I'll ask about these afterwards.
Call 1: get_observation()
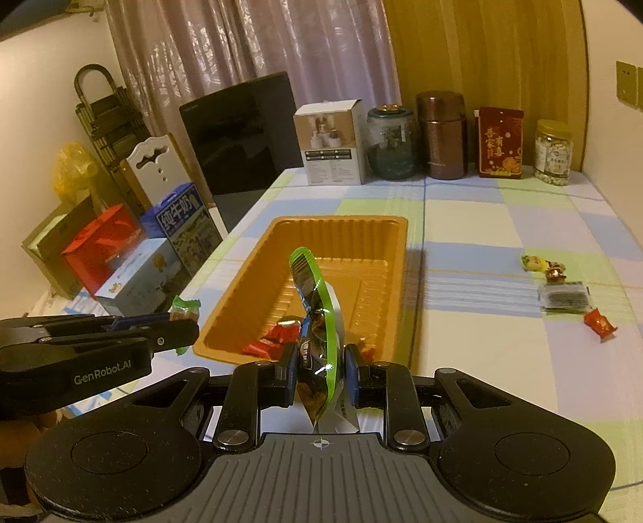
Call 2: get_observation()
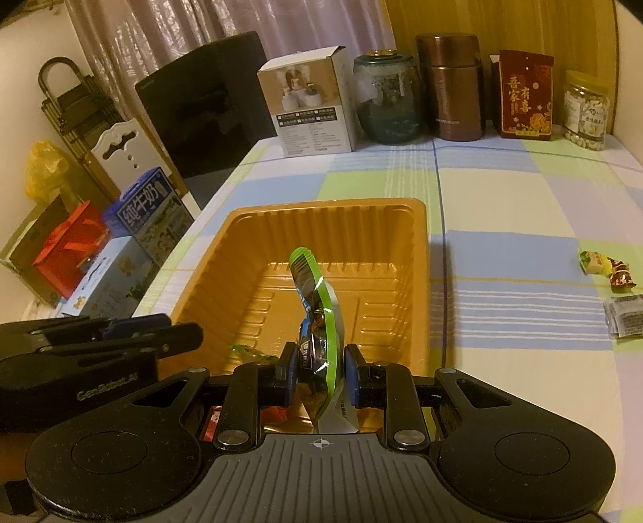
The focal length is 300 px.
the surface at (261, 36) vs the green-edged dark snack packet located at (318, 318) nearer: The green-edged dark snack packet located at (318, 318)
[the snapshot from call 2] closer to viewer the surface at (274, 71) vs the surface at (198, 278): The surface at (198, 278)
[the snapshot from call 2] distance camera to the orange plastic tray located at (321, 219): 30.5 centimetres
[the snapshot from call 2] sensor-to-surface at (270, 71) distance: 40.8 centimetres
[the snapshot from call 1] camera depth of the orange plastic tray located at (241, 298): 37.9 centimetres
